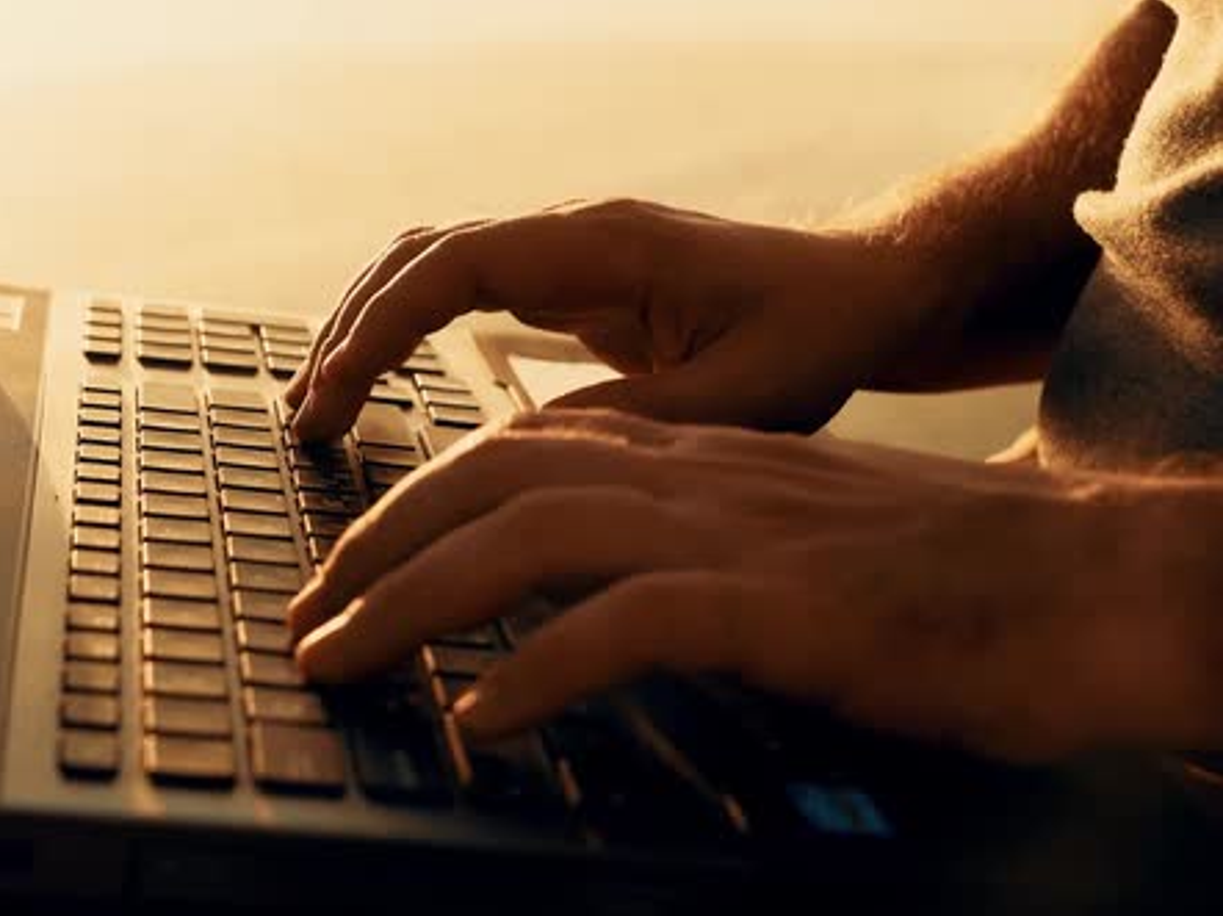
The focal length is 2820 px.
Q1. Estimate depth: the laptop keyboard.
A) 1.32 m
B) 0.84 m
A1. A

